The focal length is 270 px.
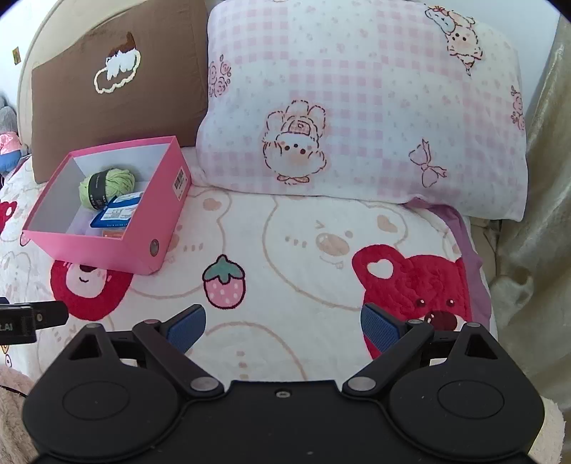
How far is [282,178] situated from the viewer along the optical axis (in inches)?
16.85

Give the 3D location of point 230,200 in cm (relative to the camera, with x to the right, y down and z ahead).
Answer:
(-8.9, -8.0, 43.8)

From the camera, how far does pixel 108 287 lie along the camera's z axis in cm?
36.3

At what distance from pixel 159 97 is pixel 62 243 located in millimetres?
320

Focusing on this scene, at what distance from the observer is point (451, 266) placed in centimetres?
34.1

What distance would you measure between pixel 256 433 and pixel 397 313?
12.38 inches

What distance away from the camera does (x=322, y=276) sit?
1.172 feet

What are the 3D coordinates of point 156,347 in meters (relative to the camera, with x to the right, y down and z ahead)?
(-0.039, 0.031, 0.072)

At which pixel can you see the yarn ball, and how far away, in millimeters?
[107,186], 402 millimeters

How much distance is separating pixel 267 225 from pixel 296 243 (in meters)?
0.056

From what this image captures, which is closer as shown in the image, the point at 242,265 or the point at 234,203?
the point at 242,265

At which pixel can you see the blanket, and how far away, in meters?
[286,250], 0.383 meters

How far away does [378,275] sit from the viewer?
13.76 inches

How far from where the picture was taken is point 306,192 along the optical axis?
1.410 feet

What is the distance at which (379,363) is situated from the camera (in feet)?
0.212

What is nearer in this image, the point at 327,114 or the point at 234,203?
the point at 327,114

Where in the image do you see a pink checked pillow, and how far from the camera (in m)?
(357, 118), 0.365 m

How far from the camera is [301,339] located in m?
0.310

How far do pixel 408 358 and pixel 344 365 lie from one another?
24.7 cm
